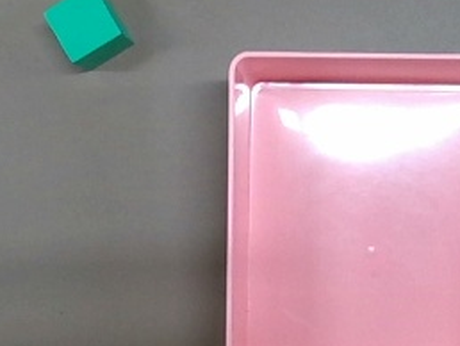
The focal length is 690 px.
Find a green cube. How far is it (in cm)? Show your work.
Position in the image: (90, 31)
Endpoints: (61, 43), (115, 11)
Span in the image = sqrt((115 - 61)^2 + (43 - 11)^2) = 63 px
Physical span: about 5.2 cm
Distance from the camera = focal length * physical span / span in the image = 690 * 5.2 / 63 = 57.0 cm
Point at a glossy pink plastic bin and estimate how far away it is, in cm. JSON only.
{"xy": [391, 177], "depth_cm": 61.2}
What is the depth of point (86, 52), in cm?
57.0
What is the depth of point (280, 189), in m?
0.620
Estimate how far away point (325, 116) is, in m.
0.609
